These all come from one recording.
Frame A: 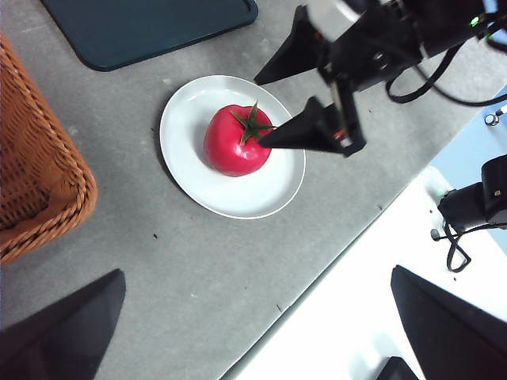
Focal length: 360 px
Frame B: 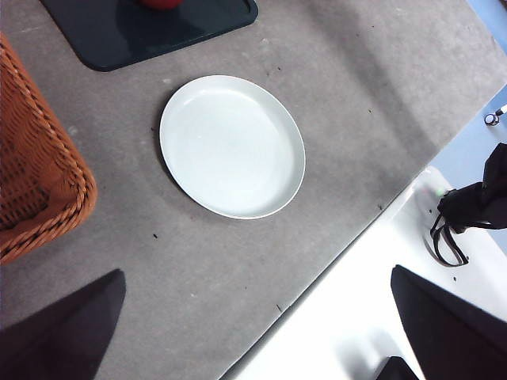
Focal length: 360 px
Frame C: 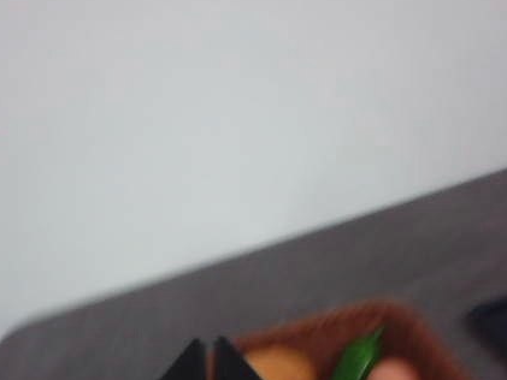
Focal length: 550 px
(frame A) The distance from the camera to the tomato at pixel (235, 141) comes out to 15 inches.
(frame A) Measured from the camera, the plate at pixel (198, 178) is 16 inches away.
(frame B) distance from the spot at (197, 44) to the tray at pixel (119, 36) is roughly 4 inches
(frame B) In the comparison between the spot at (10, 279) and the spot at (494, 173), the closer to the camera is the spot at (10, 279).
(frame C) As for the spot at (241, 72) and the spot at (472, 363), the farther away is the spot at (241, 72).
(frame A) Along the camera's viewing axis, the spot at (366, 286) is 18 inches out.
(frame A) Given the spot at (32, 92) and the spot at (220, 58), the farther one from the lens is the spot at (220, 58).
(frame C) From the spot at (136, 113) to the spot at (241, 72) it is 6 inches.
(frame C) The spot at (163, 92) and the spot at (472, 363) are 18 inches apart.
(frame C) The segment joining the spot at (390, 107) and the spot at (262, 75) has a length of 7 inches.
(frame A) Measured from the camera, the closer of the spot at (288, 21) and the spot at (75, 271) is the spot at (75, 271).
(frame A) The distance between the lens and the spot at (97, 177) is 15 inches.
